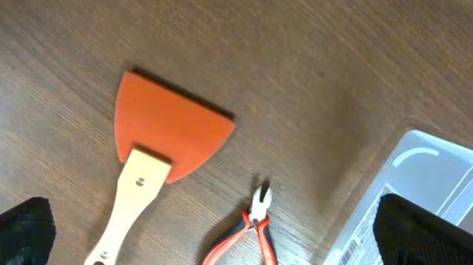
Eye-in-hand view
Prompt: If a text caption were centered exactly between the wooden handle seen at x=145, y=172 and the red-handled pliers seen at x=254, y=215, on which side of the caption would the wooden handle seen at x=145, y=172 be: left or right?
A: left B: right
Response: A

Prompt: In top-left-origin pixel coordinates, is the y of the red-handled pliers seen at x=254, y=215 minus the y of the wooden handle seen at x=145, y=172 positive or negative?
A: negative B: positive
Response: B

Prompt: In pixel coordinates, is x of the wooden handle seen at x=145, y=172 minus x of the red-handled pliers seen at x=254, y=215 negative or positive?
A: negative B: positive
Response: A

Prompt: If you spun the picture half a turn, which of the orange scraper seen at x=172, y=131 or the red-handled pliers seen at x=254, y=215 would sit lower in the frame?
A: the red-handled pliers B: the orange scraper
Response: B

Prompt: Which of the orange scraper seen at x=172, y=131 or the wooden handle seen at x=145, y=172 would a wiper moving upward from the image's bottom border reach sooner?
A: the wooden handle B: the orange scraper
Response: A

